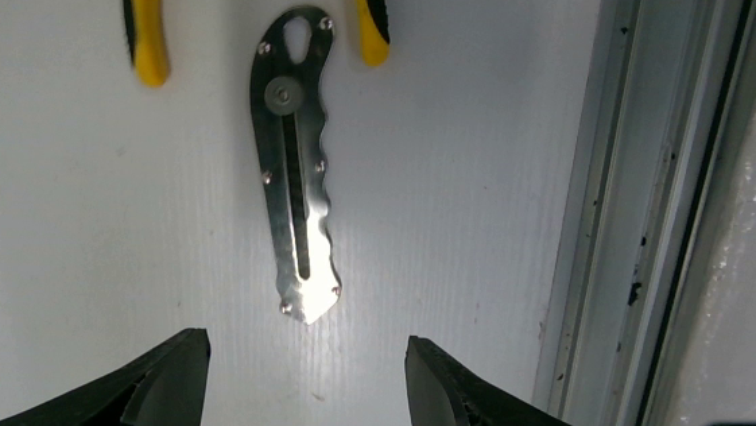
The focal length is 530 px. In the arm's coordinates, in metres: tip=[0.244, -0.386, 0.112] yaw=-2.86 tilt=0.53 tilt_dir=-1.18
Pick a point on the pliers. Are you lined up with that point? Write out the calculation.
Pliers: at (140, 11)
Where the gripper would land: (326, 249)
Error right in the image ≈ -0.069 m
Error up in the image ≈ 0.095 m
Image right, in the arm's axes = (cos(yaw), sin(yaw)) = (cos(-2.86), sin(-2.86)) = (-0.961, -0.278)
Image up, in the arm's axes = (-sin(yaw), cos(yaw)) = (0.278, -0.961)
Move = error right · image right + error up · image up = -0.069 · (-0.961, -0.278) + 0.095 · (0.278, -0.961) = (0.093, -0.072) m
New position = tip + move = (0.244, -0.386) + (0.093, -0.072) = (0.337, -0.458) m
Distance to move = √(0.093² + (-0.072)²) = 0.118 m
Lined up (within 0.02 m)? 0.118 ≥ 0.02, so no
